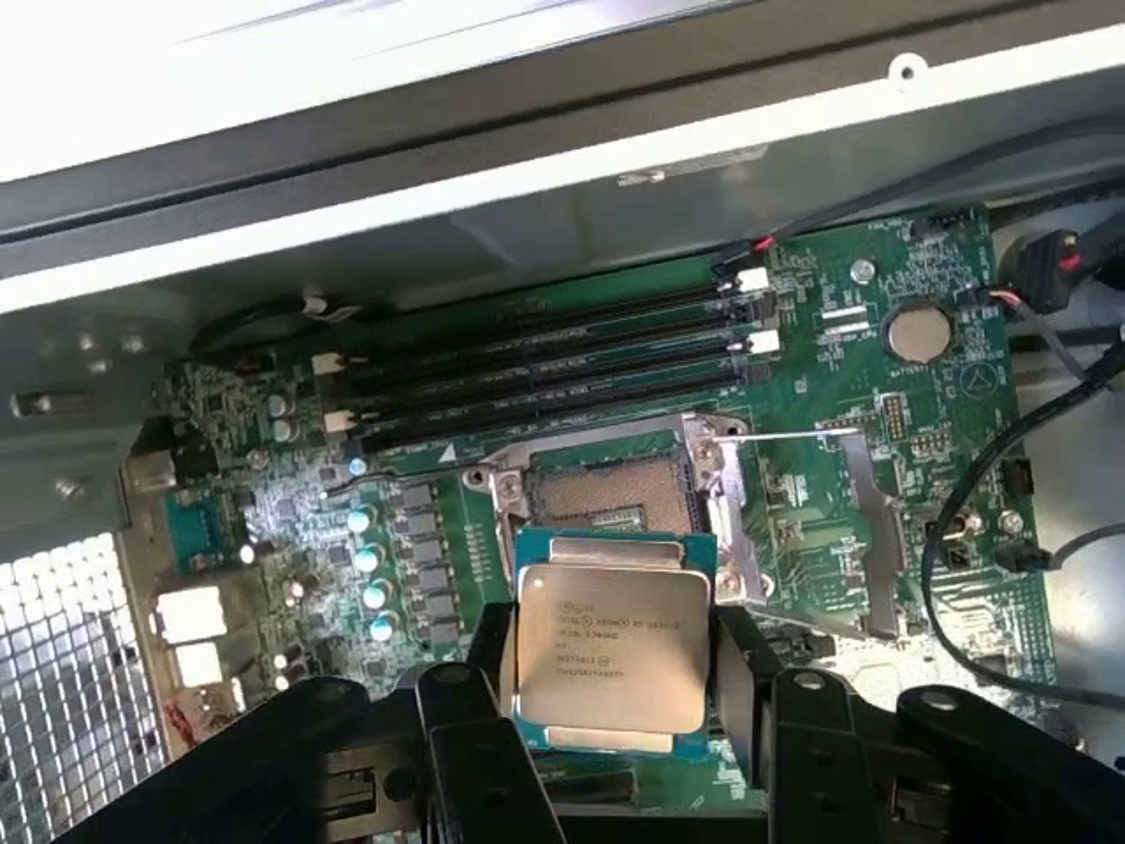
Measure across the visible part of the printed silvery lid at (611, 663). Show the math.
Actual size: about 3.3 cm
Edge pixels: (608, 730), (617, 568)
Size in the image = sqrt((617 - 608)^2 + (730 - 568)^2) = 162 px
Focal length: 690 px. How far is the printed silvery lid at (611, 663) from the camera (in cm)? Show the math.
Depth = focal length * actual size / size in the image = 690 * 3.3 / 162 = 14.1 cm
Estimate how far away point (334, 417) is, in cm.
24.4
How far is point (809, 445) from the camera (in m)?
0.247
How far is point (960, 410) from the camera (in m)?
0.242
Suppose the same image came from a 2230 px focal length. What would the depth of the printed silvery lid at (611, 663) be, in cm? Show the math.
Depth = focal length * actual size / size in the image = 2230 * 3.3 / 162 = 45.4 cm
